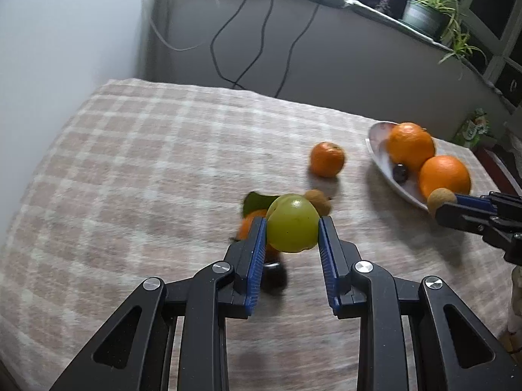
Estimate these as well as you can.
Am I right that the green apple is wider than 0.6 inches? Yes
Identify whichever of the green apple and the potted plant seen at (433,13) lies farther from the camera. potted plant
